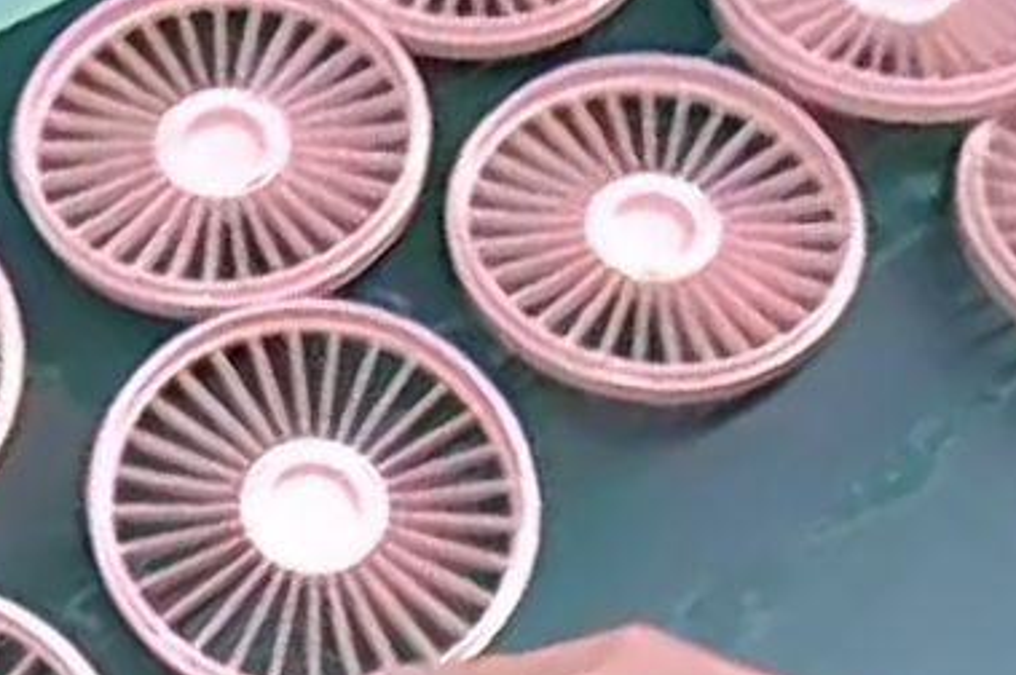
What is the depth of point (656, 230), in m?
0.43
